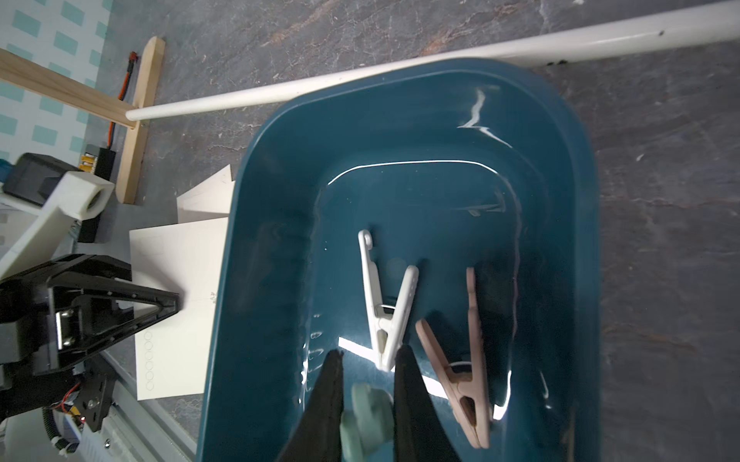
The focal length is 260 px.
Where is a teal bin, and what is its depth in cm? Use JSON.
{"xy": [443, 156], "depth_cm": 15.8}
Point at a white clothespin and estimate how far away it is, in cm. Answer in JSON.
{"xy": [386, 324], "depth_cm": 15.6}
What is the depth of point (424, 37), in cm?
18.2
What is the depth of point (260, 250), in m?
0.17
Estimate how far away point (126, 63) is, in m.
0.44
